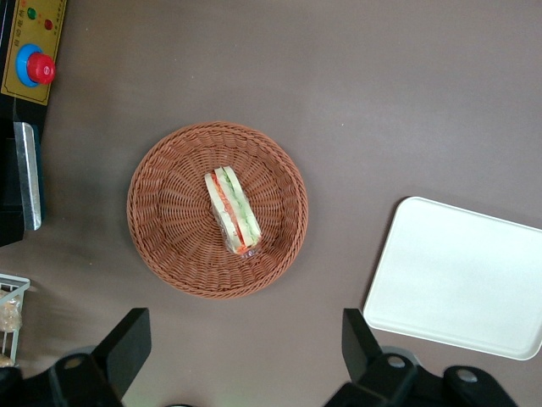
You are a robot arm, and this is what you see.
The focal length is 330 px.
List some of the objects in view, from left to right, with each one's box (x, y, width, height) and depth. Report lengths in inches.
brown wicker basket: [127, 122, 180, 176], 22.9 in
wrapped sandwich: [205, 166, 56, 91], 18.9 in
white tray: [364, 198, 178, 162], 24.8 in

